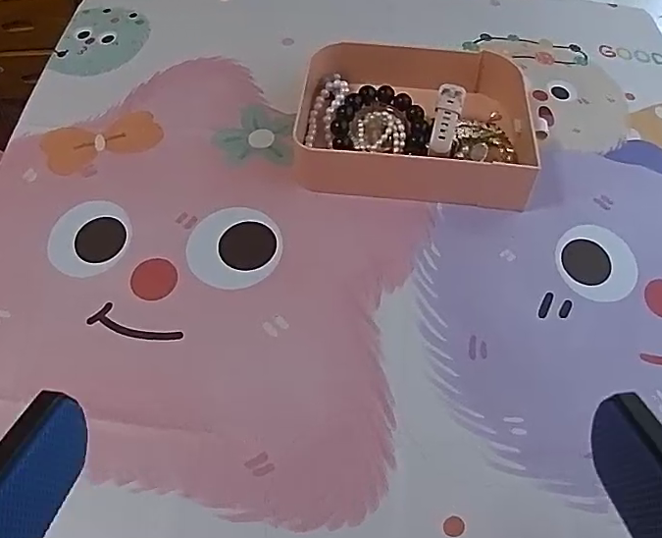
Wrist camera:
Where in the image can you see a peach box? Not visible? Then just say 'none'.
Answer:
(417,177)
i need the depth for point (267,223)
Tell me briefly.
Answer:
Around 445mm.
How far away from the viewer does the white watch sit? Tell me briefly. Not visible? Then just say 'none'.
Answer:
It's about 430mm away.
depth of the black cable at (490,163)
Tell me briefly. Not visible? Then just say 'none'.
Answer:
none
